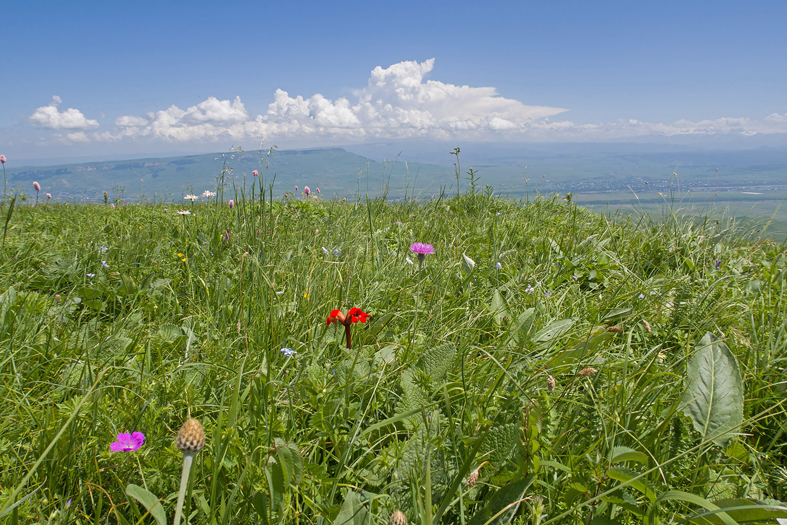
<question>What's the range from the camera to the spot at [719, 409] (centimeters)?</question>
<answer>53.0 centimeters.</answer>
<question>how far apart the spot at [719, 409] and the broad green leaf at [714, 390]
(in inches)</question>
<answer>0.9 inches.</answer>
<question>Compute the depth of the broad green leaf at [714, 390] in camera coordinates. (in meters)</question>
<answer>0.542 meters.</answer>
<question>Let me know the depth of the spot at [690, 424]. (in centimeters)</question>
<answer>53.0 centimeters.</answer>
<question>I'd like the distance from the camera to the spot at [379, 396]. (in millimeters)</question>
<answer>595 millimeters.</answer>
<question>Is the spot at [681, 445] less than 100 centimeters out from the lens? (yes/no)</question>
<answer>Yes.</answer>
